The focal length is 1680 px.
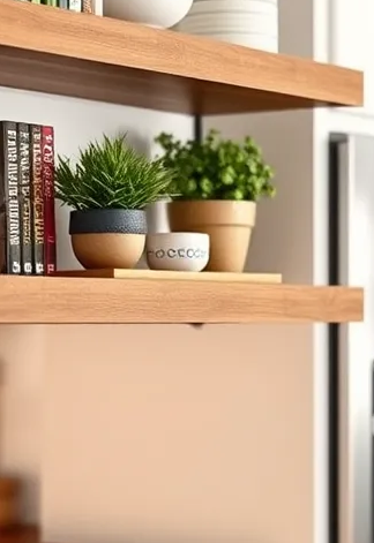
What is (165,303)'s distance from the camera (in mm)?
2340

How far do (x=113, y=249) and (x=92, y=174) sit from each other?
4.5 inches

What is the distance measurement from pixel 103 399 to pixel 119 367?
0.29ft

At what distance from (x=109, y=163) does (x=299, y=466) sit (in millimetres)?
858

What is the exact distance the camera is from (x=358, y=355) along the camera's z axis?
305 cm

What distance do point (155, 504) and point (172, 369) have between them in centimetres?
27

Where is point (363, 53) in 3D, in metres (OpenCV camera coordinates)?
(0.32, -0.40, 3.06)

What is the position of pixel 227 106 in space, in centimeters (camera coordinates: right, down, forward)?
(7, -28, 284)

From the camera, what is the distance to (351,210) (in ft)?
9.90

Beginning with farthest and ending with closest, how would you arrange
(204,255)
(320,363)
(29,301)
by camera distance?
(320,363), (204,255), (29,301)

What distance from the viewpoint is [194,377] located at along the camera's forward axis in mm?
3183

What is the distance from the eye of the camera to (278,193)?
3.03 meters

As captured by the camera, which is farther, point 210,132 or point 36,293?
point 210,132

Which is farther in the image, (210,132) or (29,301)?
(210,132)

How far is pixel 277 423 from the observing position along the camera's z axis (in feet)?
10.0

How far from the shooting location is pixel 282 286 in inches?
102

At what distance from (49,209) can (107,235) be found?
108 mm

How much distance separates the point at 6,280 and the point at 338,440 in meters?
1.15

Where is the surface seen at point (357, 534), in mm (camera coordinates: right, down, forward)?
(305, 472, 3038)

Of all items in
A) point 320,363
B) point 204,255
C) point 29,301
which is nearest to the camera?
point 29,301

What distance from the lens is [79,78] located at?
248cm

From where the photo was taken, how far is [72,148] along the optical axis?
2719 mm
